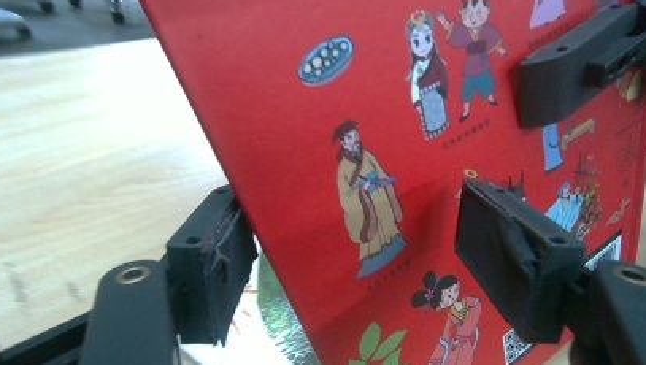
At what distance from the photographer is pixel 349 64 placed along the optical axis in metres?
0.08

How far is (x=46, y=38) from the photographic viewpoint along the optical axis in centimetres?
150.3

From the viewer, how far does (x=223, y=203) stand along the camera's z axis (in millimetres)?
80

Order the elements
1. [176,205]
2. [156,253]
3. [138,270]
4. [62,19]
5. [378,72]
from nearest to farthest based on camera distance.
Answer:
[138,270], [378,72], [156,253], [176,205], [62,19]

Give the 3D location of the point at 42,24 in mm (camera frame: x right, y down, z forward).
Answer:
(-1316, -740, 1591)

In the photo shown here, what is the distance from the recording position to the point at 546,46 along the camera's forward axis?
4.92 inches

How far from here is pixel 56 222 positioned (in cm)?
21.6

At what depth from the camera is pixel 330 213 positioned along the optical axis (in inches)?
3.38

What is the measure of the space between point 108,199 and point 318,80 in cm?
22.1

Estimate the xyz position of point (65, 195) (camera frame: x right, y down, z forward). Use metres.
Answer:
(-0.177, 0.009, 0.233)

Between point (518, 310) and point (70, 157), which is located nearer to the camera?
point (518, 310)

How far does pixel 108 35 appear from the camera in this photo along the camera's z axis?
1641 mm

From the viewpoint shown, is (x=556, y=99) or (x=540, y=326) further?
(x=556, y=99)

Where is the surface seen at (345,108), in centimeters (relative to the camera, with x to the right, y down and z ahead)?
(0.5, -1.8, 8.2)

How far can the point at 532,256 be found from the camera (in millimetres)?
70

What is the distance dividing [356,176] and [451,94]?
3.7 cm

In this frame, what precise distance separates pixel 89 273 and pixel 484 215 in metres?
0.21

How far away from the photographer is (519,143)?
13.3 centimetres

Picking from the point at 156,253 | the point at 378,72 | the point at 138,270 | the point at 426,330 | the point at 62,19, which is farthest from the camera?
the point at 62,19

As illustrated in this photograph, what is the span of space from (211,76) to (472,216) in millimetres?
71

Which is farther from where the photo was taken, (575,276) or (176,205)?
(176,205)

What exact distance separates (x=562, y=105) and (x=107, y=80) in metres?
0.39

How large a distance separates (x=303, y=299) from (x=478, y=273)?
4.5 cm
